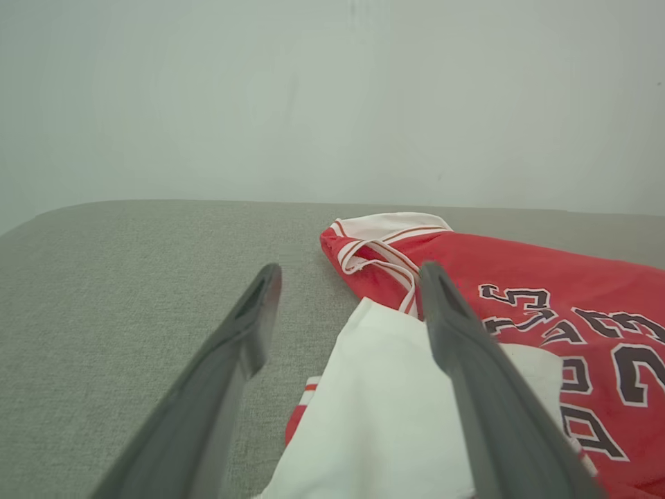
From where the camera sits, does the surface at (159, 30) lie nearer than the surface at (264, 309)? -> nope
For my depth test, please say which of the surface at (114, 305) and the surface at (310, 250) is the farther object. -> surface at (310, 250)
The surface at (111, 21) is how far from the surface at (442, 80)? Answer in centimeters. Number only. -> 50.9
Would you say the surface at (367, 334) lies more than 40 centimetres from where the camera is? -> nope
